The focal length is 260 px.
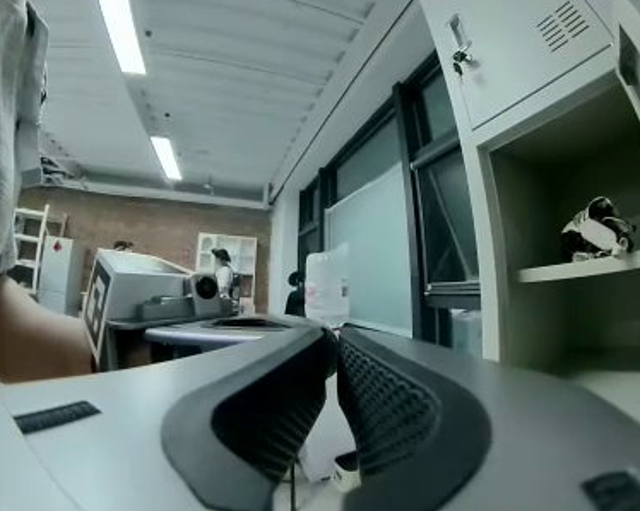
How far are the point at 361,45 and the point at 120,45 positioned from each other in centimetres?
170.8

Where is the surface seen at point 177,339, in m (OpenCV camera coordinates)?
(-0.078, 0.048, 0.134)

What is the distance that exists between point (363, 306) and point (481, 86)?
202.7cm

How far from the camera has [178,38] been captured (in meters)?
1.438

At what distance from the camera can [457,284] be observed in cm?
131.6

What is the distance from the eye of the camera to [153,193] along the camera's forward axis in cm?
379.1

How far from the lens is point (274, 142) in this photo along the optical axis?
308.4cm

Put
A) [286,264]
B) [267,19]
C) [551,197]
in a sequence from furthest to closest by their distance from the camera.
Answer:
[286,264] > [267,19] > [551,197]

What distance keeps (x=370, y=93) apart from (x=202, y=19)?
4.746 ft

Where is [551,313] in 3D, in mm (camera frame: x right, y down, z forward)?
(447, 137, 406)

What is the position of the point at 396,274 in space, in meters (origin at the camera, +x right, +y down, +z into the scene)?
(0.542, 0.145, 1.822)

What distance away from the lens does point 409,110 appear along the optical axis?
5.368 feet

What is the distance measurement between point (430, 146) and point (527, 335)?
140.8 cm

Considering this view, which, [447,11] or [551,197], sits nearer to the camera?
[447,11]

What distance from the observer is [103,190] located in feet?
11.740

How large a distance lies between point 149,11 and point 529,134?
237.1 centimetres

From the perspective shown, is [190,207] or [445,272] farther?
[190,207]

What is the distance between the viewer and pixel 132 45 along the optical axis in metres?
1.100

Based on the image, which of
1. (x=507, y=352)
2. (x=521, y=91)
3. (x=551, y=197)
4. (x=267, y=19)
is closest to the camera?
(x=521, y=91)

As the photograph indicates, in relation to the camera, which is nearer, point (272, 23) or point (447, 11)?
point (447, 11)

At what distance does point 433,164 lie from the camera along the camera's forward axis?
4.993ft

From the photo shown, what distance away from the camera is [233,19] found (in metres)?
1.315

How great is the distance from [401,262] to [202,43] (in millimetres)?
2304
